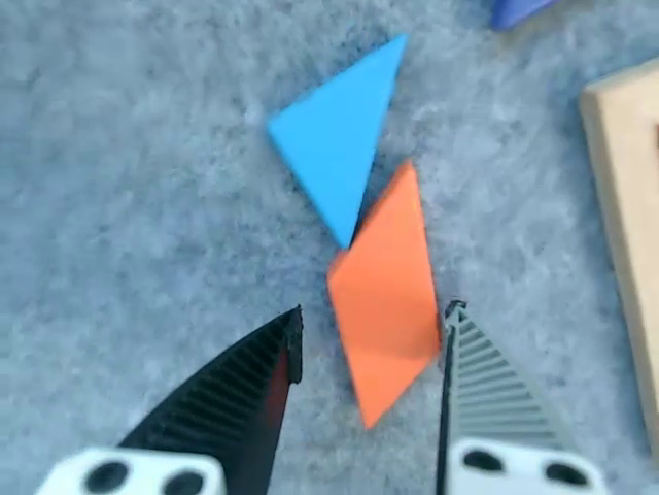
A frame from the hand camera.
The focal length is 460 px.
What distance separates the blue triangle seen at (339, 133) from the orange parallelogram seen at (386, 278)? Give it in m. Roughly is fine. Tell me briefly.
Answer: I'd say 0.04m.
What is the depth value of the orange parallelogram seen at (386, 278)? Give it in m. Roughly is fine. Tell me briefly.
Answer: Looks like 0.11m.
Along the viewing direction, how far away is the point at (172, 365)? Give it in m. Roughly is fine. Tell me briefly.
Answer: Around 0.13m.
